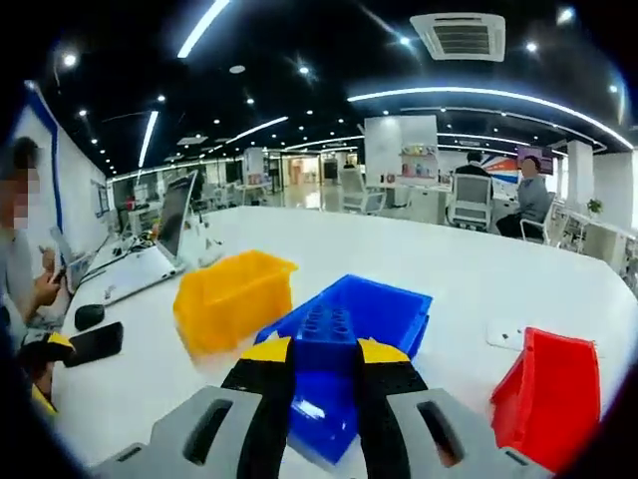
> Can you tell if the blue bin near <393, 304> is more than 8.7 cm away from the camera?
yes
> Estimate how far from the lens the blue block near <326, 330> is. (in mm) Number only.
112
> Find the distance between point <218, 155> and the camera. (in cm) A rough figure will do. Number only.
524
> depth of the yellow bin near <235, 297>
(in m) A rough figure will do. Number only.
0.23
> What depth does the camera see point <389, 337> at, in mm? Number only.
211
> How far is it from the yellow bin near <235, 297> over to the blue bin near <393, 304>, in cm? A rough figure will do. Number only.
18
